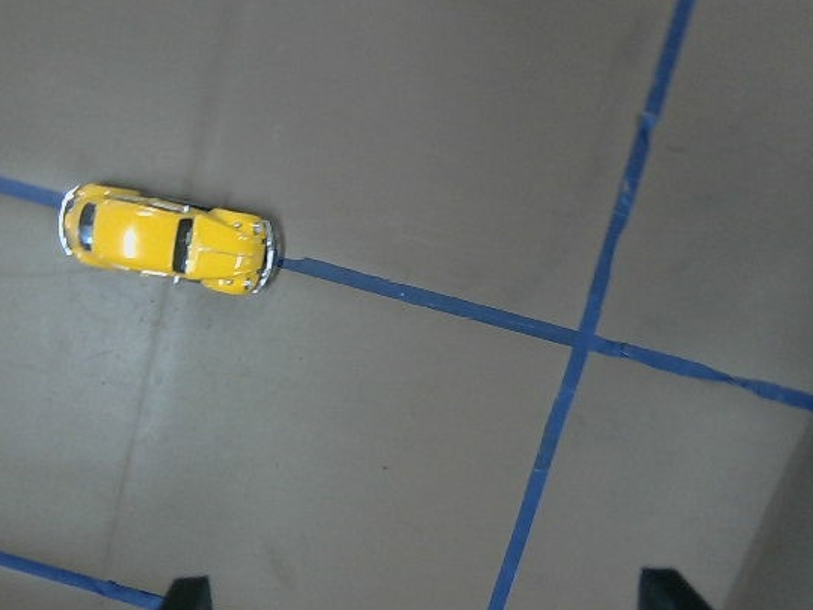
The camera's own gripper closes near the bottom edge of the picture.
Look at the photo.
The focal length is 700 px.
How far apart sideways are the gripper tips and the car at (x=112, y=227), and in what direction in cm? 15.4 cm left
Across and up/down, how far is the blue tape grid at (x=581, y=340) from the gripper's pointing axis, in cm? 11.6 cm right and 2.6 cm up
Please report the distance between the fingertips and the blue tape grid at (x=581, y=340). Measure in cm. 29.3 cm
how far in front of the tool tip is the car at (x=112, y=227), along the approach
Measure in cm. 23.8 cm
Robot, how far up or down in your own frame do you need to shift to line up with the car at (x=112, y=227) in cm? 9.2 cm up
